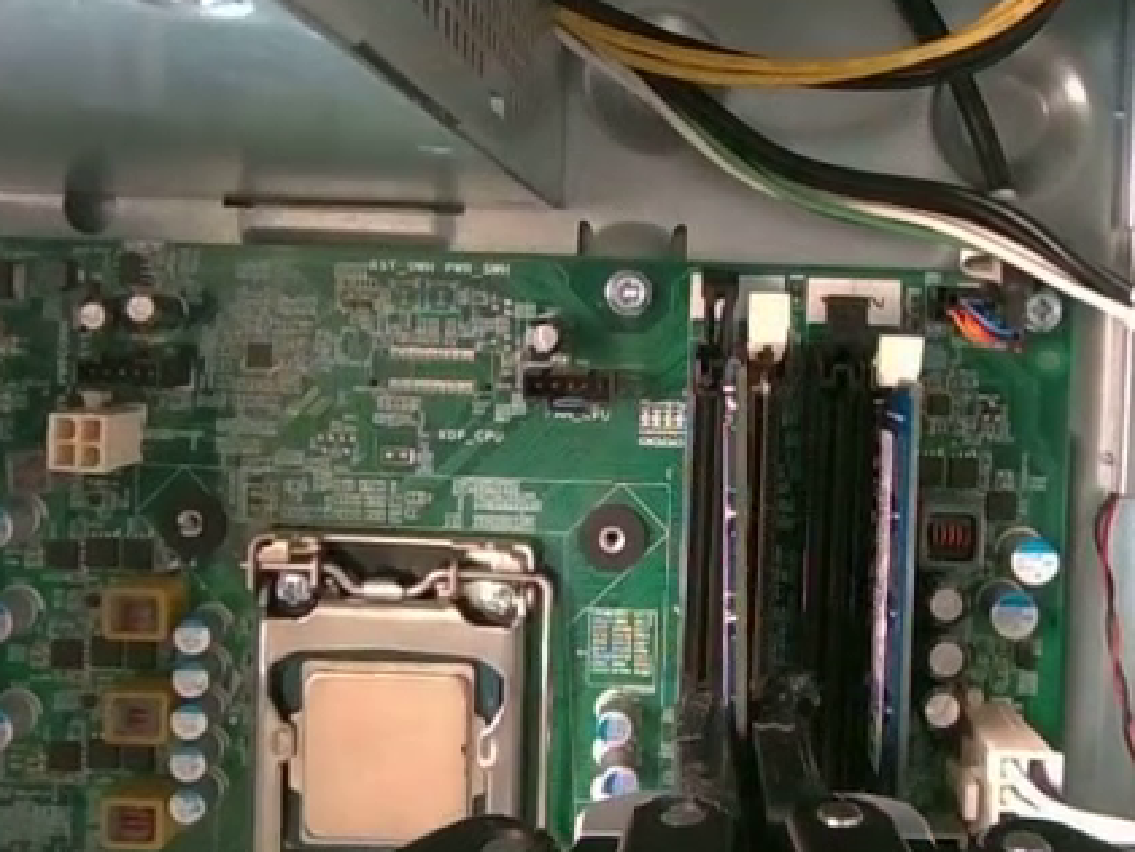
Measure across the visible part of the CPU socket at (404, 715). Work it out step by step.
True size ~ 5.0 cm
Opposite edges: (258, 717), (552, 714)
Size in the image = sqrt((552 - 258)**2 + (717 - 714)**2) = 294 px
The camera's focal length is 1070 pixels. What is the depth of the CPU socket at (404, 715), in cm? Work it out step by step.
Distance = focal length * true size / size in the image = 1070 * 5.0 / 294 = 18.2 cm
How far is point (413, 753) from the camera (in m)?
0.18
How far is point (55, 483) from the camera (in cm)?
18.8
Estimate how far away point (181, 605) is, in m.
0.19
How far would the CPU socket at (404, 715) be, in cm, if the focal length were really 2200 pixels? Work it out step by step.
Distance = focal length * true size / size in the image = 2200 * 5.0 / 294 = 37.4 cm
